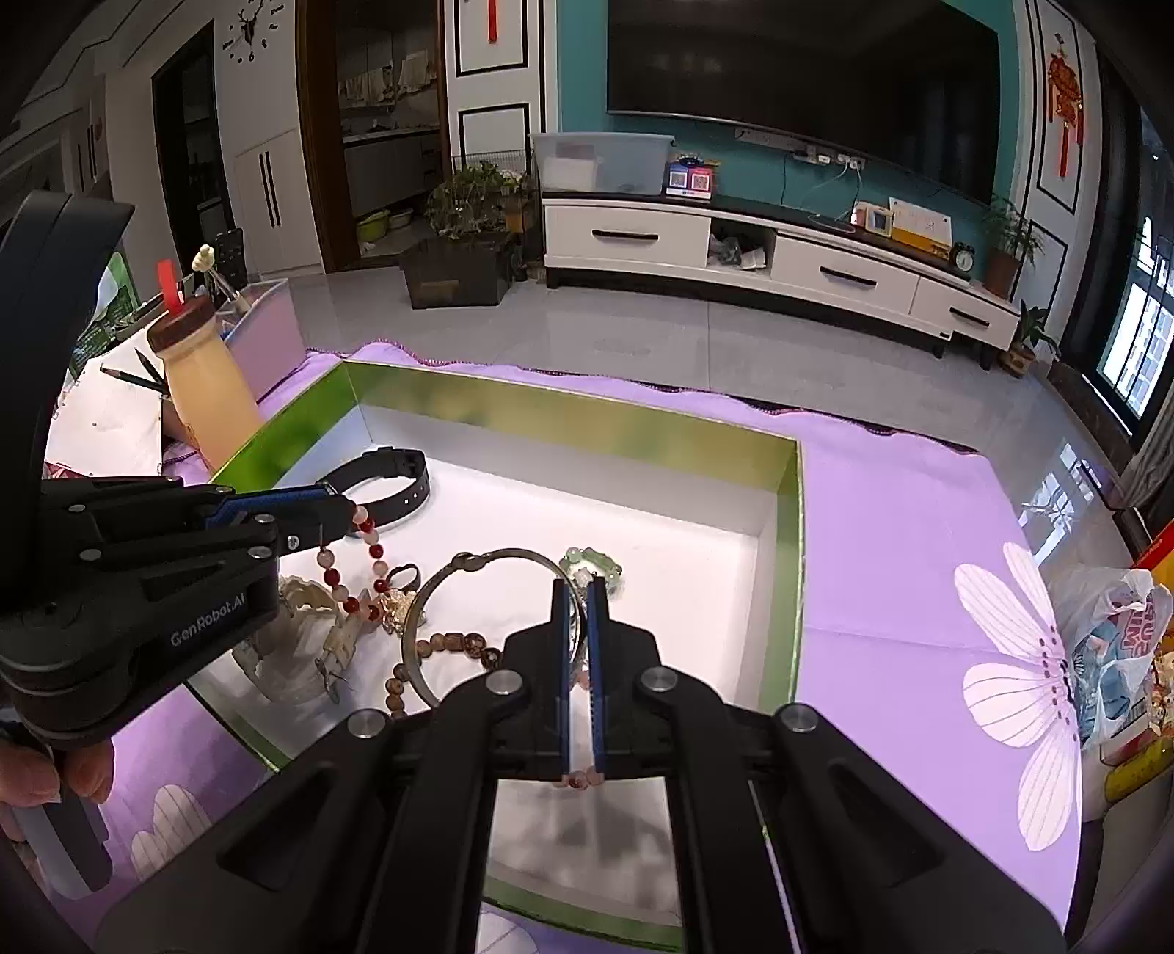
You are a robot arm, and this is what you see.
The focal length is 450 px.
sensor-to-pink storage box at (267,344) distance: 36.0 cm
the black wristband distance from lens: 27.6 cm
